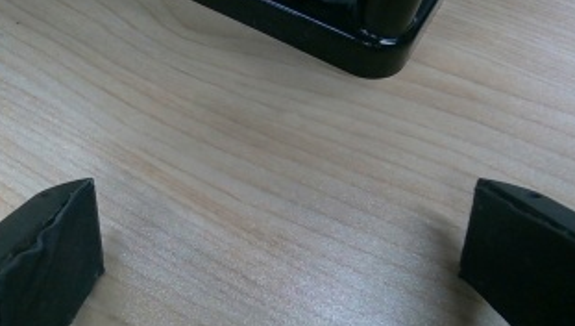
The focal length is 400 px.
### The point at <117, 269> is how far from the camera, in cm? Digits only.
9.3

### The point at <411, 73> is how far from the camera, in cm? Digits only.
13.0

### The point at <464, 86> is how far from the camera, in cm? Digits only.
12.9

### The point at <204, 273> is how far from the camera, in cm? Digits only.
9.4

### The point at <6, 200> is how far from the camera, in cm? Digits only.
9.8

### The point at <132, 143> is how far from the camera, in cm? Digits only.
11.0

